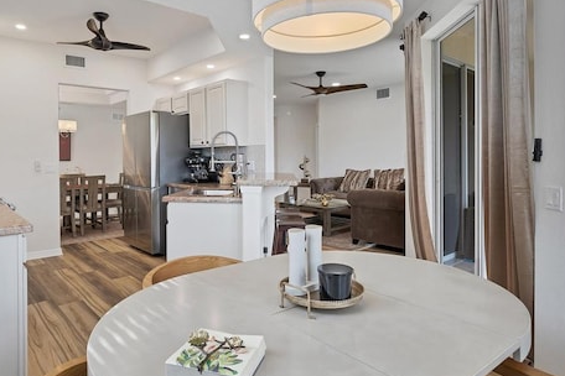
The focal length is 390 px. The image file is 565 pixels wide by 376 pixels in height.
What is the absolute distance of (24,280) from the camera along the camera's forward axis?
1.84 metres

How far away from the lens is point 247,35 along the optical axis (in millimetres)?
3993

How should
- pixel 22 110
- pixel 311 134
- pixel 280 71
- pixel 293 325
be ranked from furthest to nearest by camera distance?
pixel 311 134, pixel 280 71, pixel 22 110, pixel 293 325

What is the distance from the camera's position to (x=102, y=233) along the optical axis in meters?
6.20

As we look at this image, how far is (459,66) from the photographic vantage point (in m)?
3.86

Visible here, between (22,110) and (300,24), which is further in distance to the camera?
(22,110)

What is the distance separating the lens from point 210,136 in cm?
502

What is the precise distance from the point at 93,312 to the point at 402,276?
8.33 feet

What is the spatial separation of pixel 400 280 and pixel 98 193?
6.05 m

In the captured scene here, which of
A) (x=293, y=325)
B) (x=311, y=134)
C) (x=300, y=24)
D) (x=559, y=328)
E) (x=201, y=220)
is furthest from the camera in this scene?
(x=311, y=134)

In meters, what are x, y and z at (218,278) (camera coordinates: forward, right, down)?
(1.46, -0.25, 0.35)

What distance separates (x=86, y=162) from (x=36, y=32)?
15.2 ft

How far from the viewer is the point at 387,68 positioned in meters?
6.68

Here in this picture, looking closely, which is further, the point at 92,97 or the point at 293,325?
the point at 92,97

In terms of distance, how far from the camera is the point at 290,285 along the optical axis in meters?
1.23

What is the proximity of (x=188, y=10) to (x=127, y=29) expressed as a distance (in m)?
1.32

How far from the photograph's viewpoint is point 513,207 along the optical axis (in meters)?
2.26

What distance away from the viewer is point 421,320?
3.71 ft

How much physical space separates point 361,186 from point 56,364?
20.8ft

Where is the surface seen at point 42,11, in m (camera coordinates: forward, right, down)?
(3.64, -2.39, -1.76)

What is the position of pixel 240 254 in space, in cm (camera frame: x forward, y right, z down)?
(350, -39, 60)

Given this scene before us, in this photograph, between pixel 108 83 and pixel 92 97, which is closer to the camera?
pixel 108 83

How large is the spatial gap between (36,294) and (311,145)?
26.5ft
